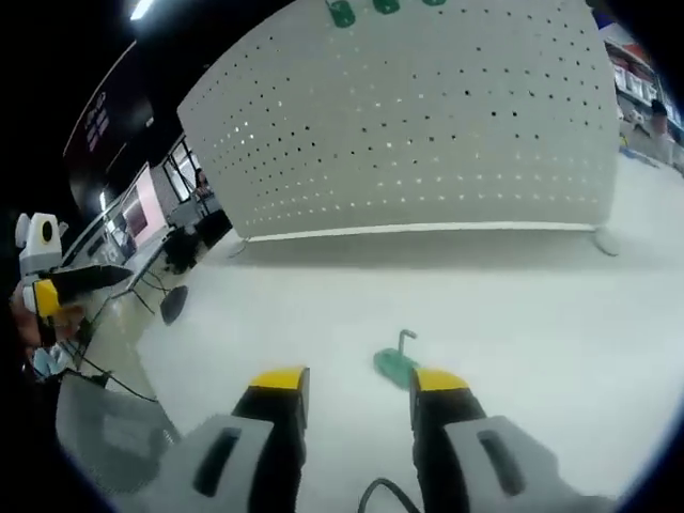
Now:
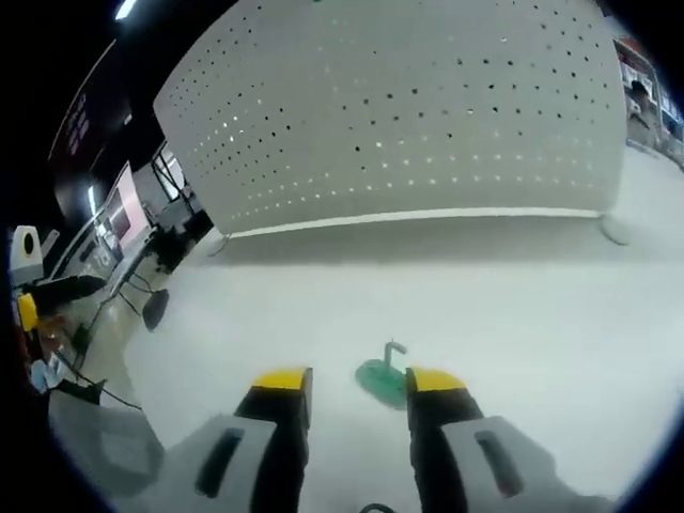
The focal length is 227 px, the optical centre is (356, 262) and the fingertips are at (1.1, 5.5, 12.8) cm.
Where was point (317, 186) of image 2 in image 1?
[335, 197]
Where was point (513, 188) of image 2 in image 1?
[513, 204]
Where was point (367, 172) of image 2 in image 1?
[379, 187]
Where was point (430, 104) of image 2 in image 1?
[439, 128]
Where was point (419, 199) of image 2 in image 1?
[426, 212]
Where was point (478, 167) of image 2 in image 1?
[482, 186]
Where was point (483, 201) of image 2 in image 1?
[486, 215]
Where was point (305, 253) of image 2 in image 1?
[322, 258]
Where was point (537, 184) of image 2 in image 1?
[534, 201]
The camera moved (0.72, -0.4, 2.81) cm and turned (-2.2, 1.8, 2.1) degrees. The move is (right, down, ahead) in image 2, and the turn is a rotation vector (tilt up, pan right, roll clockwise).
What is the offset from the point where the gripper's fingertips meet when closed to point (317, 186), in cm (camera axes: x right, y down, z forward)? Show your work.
In image 1: (335, 197)
Lens distortion: small
With the camera's turn undone = (335, 197) rotated by (2.2, -1.8, -2.1) degrees = (325, 188)
Parallax in x = 325 - 317 = 8 px, too small to triangulate
Depth ≈ 28.5 cm
Right of the camera ≈ -5.1 cm
Down from the camera ≈ -10.1 cm
From the fingertips = (right, down, depth) - fingertips = (-5.1, -10.1, 28.5) - (1.1, 5.5, 12.8) = (-6.2, -15.6, 15.7) cm
Would the fingertips close on that exact spot? no
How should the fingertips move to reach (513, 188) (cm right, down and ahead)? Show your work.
In image 1: (513, 204)
Lens distortion: too large to triangulate
Depth ≈ 20.0 cm
Right of the camera ≈ 17.7 cm
Down from the camera ≈ -8.3 cm
From the fingertips = (right, down, depth) - fingertips = (17.7, -8.3, 20.0) - (1.1, 5.5, 12.8) = (16.6, -13.8, 7.2) cm
Would the fingertips close on that exact spot? no
